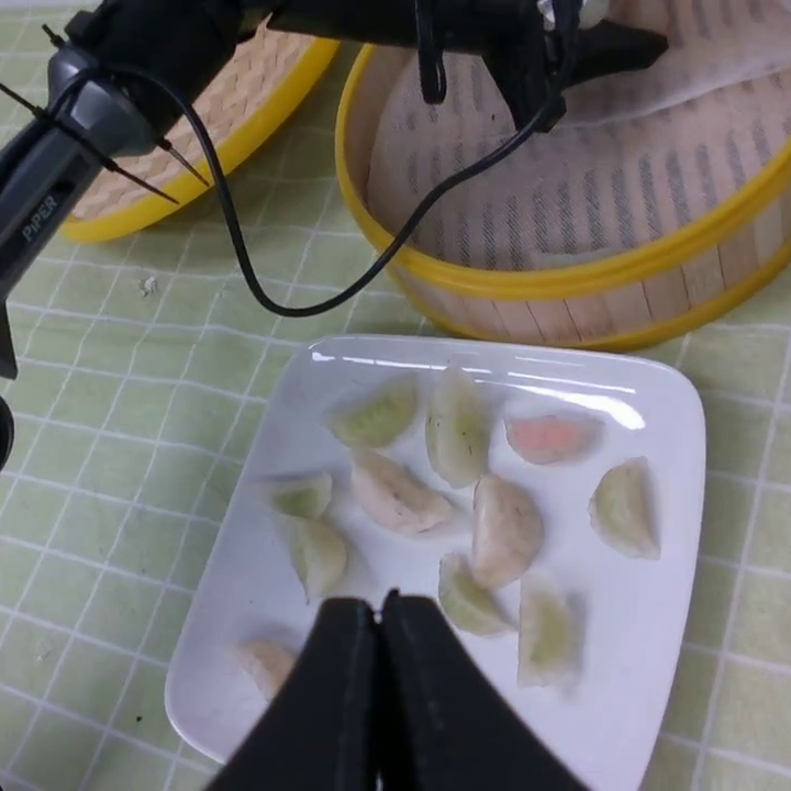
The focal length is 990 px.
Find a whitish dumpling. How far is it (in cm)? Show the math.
Pixel: (510, 531)
Edges: (507, 585), (510, 483)
Span in the image = sqrt((510 - 507)^2 + (585 - 483)^2) = 102 px
Physical span: about 4.9 cm
Distance = focal length * physical span / span in the image = 990 * 4.9 / 102 = 47.6 cm
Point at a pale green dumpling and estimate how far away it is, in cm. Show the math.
Pixel: (372, 419)
Edges: (338, 440), (417, 397)
Span in the image = sqrt((417 - 338)^2 + (440 - 397)^2) = 90 px
Physical span: about 4.8 cm
Distance = focal length * physical span / span in the image = 990 * 4.8 / 90 = 52.8 cm
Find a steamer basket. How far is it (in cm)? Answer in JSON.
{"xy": [626, 300], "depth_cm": 47.4}
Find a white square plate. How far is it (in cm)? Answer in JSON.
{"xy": [598, 721], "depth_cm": 43.2}
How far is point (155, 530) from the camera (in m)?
0.578
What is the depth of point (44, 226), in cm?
42.4
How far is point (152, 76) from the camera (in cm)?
40.8
